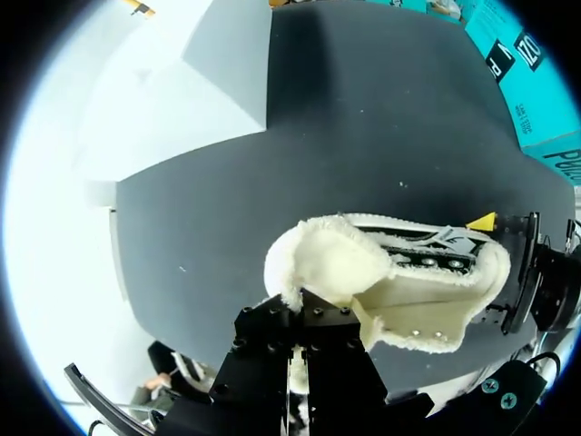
In camera coordinates, the point at (247, 183) has a depth of 21 centimeters.
Between the point at (264, 173) and the point at (412, 195), the one closer to the camera is the point at (412, 195).
From the lens, the point at (369, 198) is about 18 centimeters away.
From the lens, the point at (317, 315) is about 8 centimeters away.
Seen from the camera, the point at (235, 276) lies at a depth of 22 centimeters.
Looking through the camera, the point at (275, 117) is about 20 centimeters away.
The estimated distance from the point at (412, 195) to the point at (275, 117) is 17 centimeters.
The point at (235, 276) lies at a distance from the point at (369, 198) of about 18 centimeters.
